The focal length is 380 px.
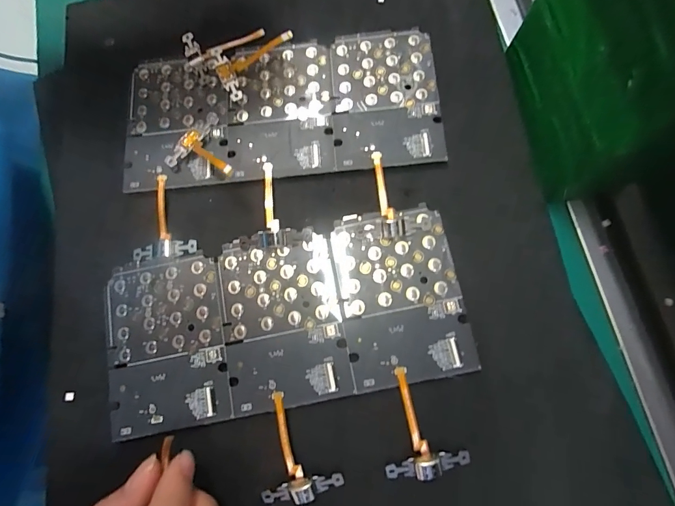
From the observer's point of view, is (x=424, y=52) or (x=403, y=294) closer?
(x=403, y=294)

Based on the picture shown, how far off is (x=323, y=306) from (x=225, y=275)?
5.0 cm

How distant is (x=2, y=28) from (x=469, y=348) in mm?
483

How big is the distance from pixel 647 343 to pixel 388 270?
0.452 ft

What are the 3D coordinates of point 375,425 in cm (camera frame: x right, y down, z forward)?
(1.7, 7.6, 16.8)

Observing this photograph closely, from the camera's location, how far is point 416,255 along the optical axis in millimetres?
179

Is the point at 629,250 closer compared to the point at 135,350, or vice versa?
the point at 135,350

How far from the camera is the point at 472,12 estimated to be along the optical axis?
213mm

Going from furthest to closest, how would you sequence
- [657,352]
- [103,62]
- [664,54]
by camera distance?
[103,62], [657,352], [664,54]

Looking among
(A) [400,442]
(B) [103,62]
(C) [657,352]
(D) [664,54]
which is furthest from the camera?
(B) [103,62]

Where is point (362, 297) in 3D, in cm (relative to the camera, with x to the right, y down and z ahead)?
(1.2, 2.1, 17.7)

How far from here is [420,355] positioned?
6.69 inches

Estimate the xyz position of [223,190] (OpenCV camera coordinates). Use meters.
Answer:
(-0.059, -0.032, 0.198)

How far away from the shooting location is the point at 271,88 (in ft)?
0.676

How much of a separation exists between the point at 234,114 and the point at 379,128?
77 mm

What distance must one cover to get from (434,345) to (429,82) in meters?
0.131

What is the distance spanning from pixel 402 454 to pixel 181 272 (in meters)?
0.132

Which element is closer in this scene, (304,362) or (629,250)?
(304,362)

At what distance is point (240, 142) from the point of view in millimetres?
201

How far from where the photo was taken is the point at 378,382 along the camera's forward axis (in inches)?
6.67

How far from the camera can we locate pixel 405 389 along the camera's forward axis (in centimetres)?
16.7

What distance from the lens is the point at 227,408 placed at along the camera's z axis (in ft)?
0.565

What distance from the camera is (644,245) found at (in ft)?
0.660
